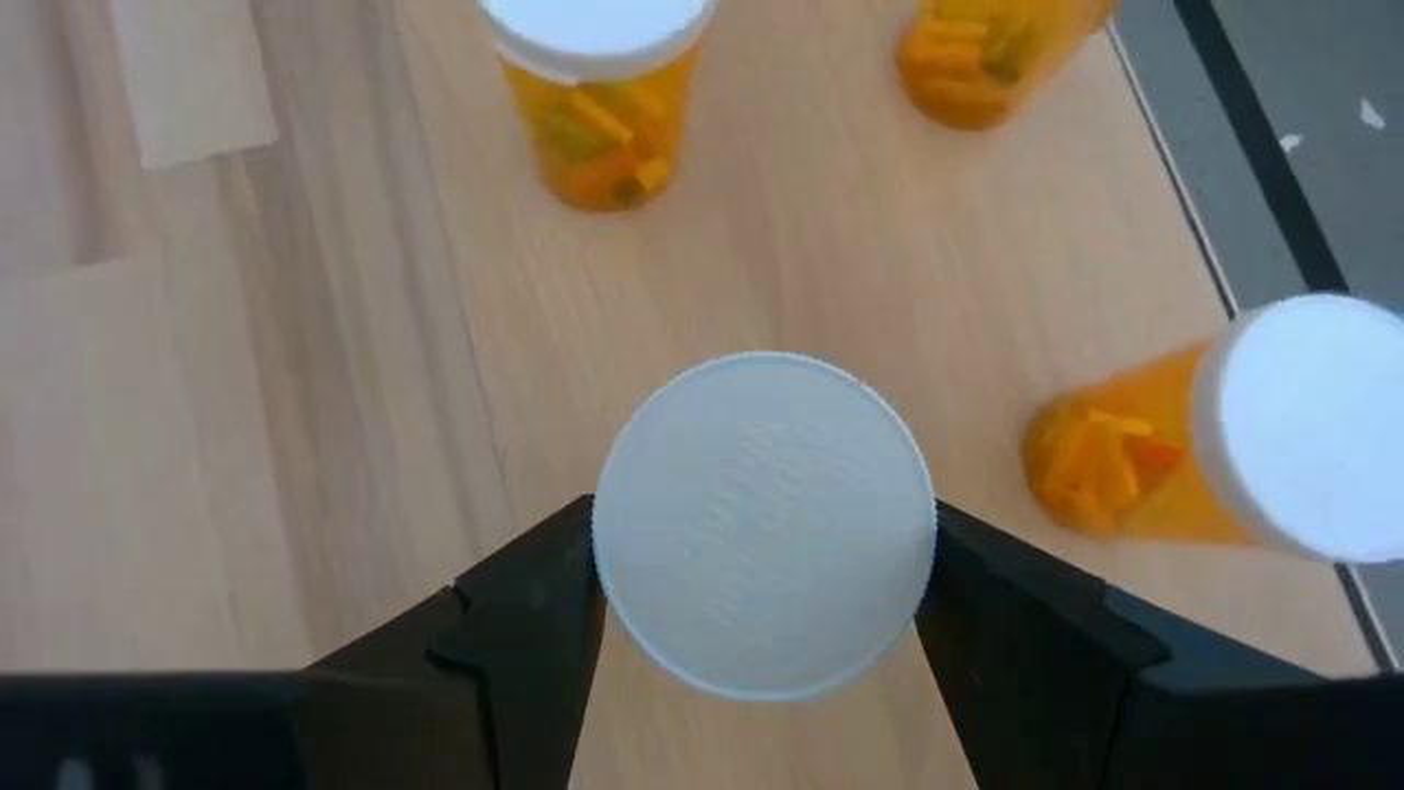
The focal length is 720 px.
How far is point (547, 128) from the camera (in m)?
0.152
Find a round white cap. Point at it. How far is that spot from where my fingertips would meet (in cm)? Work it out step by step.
Where the fingertips would meet: pixel (766, 521), depth ≈ 10.9 cm
Round white cap: pixel (573, 40), depth ≈ 12.0 cm
Forward = object depth − fingertip depth = 12.0 − 10.9 = 1.1 cm
Right of the fingertips ≈ -3.1 cm
Down from the fingertips ≈ -7.9 cm
Distance = √(forward² + right² + down²) = √(1.1² + (-3.1)² + (-7.9)²) = 8.6 cm
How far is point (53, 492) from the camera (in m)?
0.202
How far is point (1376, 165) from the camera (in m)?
1.262
